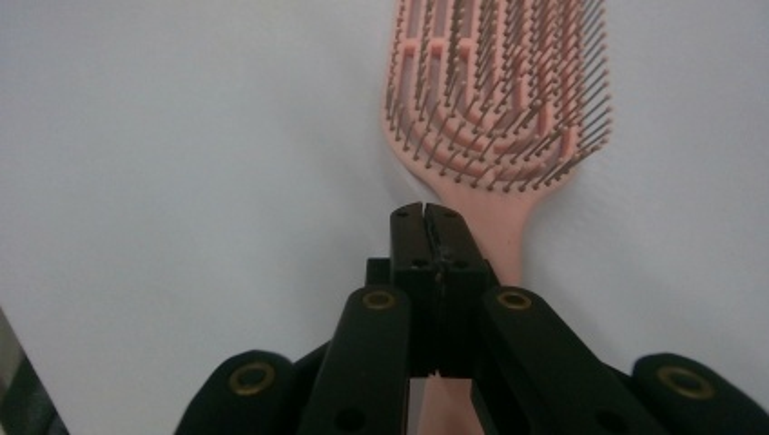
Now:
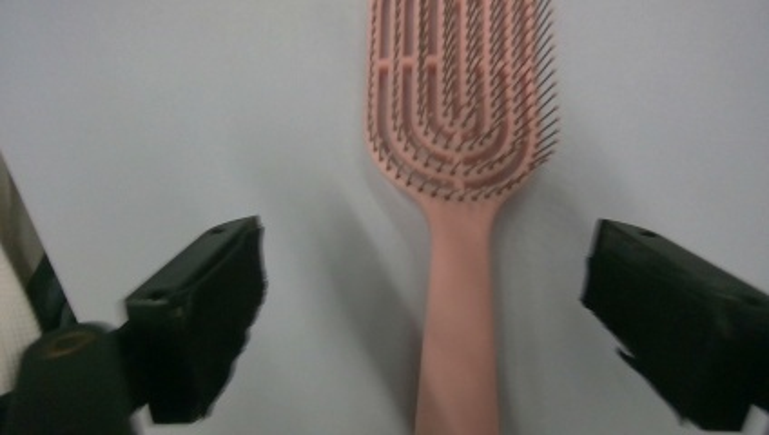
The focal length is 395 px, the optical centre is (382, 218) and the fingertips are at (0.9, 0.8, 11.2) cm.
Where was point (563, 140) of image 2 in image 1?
[615, 131]
